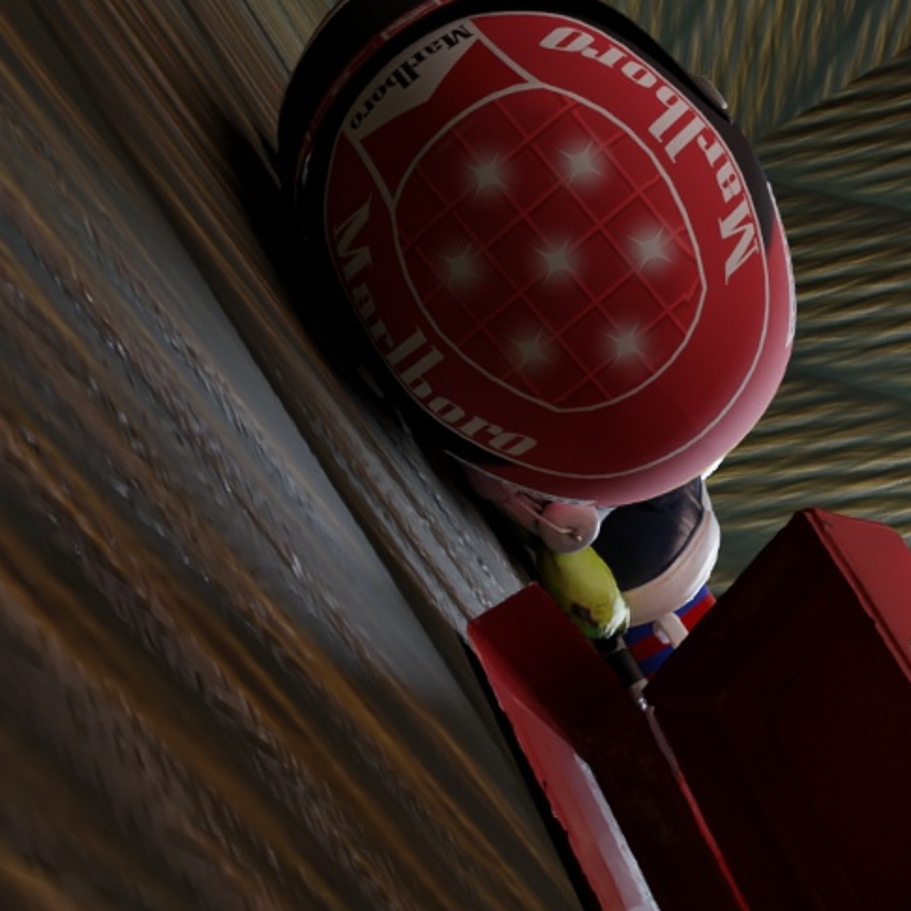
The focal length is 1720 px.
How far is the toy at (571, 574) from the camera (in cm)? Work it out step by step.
Endpoints: (533, 526), (625, 635)
Real size ≈ 7.9 cm
Apparent size = √((625 − 533)² + (635 − 526)²) = 143 px
Depth = focal length × real size / apparent size = 1720 × 7.9 / 143 = 95.0 cm
